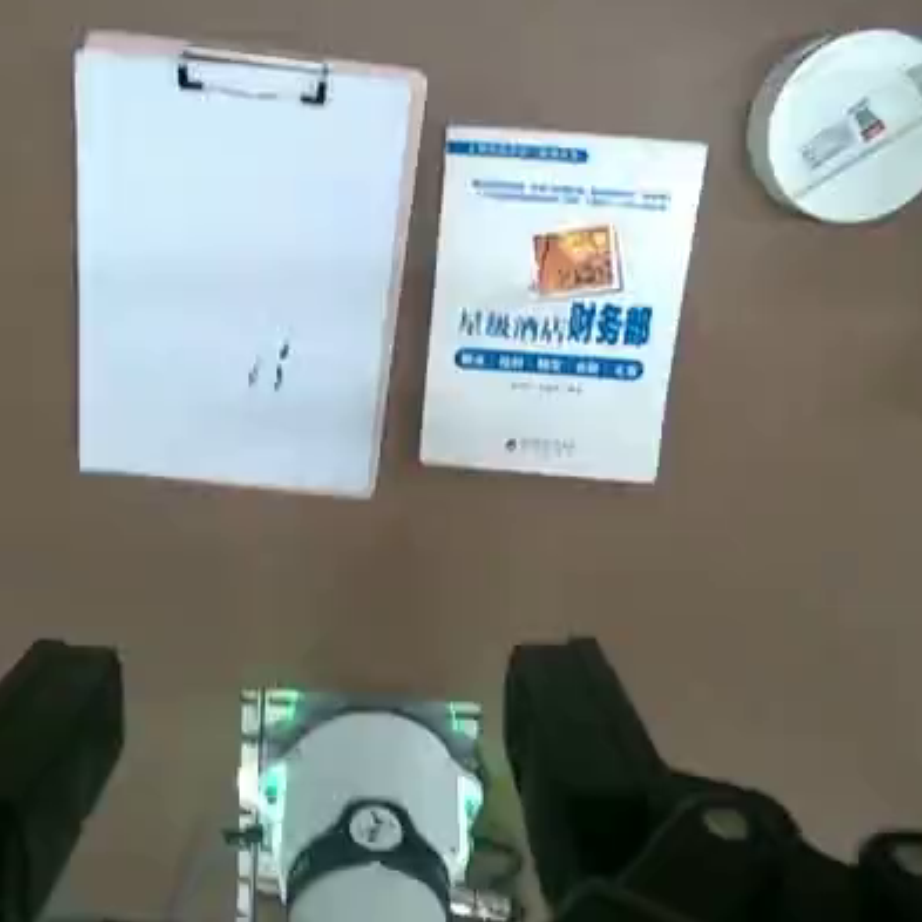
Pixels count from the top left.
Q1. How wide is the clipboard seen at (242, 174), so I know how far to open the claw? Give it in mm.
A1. 224

